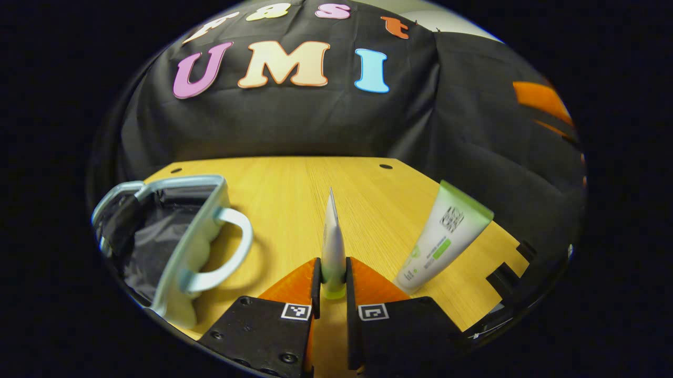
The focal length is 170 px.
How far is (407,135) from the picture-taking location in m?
0.74

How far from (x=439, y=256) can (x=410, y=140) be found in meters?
0.80

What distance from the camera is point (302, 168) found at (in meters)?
0.54

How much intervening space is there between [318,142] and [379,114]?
1.000 feet

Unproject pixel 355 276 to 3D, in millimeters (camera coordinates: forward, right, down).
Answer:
(103, 14, 67)

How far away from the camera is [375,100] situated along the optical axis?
0.60 metres

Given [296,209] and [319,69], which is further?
[319,69]

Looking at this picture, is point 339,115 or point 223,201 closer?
point 223,201

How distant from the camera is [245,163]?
21.51 inches

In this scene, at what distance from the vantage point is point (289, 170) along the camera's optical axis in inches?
20.27

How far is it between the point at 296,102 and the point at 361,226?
56.0cm

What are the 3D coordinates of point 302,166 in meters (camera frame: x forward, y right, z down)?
(0.557, -0.116, -0.101)

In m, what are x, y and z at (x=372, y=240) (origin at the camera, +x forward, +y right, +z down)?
(0.248, 0.057, 0.085)

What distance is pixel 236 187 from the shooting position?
0.37m

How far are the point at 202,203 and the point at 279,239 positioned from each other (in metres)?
0.17

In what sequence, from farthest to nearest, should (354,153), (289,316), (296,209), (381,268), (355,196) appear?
(354,153), (355,196), (296,209), (381,268), (289,316)

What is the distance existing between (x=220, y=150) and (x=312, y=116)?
41.9 centimetres

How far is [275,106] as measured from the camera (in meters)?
0.53

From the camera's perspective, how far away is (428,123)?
2.345 feet

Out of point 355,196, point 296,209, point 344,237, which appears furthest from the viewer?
point 355,196

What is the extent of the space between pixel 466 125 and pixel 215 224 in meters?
0.98

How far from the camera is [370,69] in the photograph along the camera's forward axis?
20.08 inches

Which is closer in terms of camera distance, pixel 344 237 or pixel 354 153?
pixel 344 237
